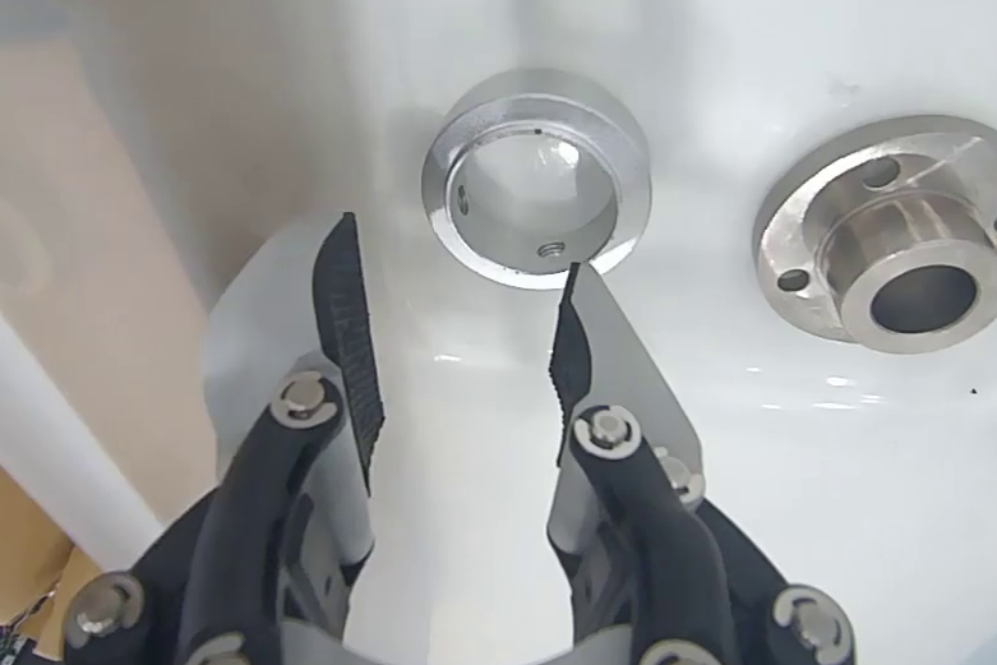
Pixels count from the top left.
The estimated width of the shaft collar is 0.049 m.
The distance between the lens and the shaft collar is 0.124 m.
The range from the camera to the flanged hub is 0.129 m.
